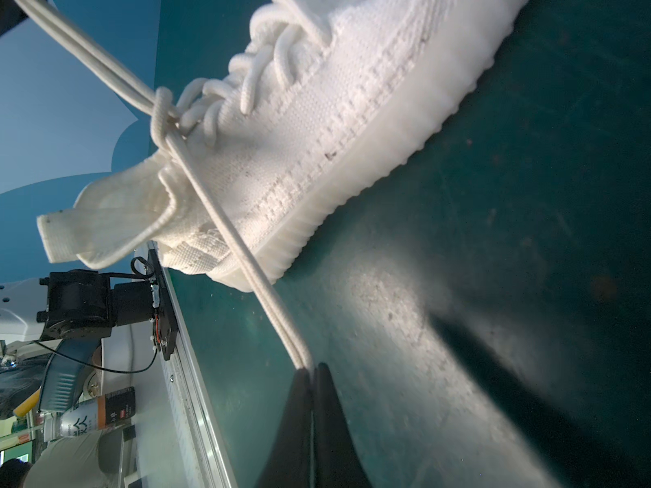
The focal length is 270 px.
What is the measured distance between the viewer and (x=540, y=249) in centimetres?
8.3

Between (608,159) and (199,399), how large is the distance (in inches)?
14.71

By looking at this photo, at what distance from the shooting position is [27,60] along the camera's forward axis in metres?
0.43

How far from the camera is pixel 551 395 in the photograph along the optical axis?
0.09m

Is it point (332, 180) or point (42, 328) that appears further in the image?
point (42, 328)

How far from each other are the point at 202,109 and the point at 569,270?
139 millimetres

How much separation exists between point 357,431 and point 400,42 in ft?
0.50

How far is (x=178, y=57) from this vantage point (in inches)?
14.91

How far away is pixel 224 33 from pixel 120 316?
400 mm

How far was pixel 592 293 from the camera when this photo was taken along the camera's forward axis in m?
0.08

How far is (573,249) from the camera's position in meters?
0.08

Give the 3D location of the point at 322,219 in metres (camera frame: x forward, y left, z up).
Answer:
(0.133, 0.002, 0.012)

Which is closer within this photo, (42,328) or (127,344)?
(42,328)

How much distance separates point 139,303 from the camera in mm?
423

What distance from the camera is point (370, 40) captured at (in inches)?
3.29

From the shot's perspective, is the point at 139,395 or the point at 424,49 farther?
the point at 139,395

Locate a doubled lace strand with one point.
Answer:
(235, 241)

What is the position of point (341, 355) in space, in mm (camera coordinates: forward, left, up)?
(145, -8, -52)

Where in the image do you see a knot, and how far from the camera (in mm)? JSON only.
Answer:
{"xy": [162, 114], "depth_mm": 106}
